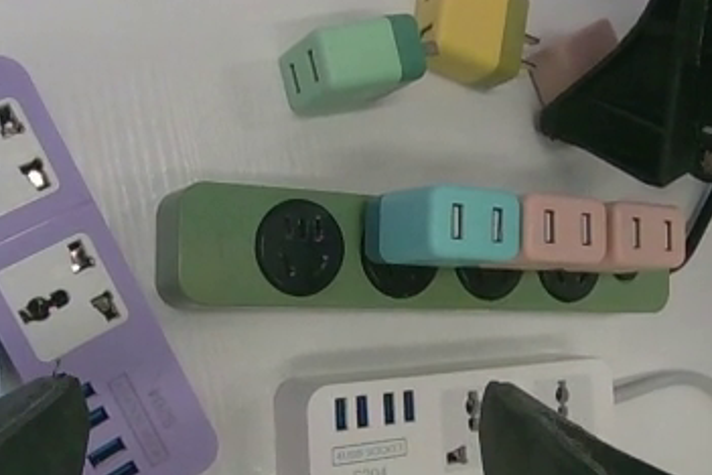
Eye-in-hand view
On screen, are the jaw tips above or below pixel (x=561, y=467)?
above
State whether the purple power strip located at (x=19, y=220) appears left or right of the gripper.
left
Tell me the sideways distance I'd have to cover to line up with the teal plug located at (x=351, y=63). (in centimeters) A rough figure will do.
right 2 cm
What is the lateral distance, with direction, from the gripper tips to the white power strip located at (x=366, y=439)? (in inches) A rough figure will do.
right 1 in
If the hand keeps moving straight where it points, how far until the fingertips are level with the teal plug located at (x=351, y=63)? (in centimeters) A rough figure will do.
approx. 18 cm
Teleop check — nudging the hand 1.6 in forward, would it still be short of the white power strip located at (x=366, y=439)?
yes
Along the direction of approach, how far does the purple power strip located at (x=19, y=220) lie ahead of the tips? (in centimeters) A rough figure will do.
approx. 10 cm
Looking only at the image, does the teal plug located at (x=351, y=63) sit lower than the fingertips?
no
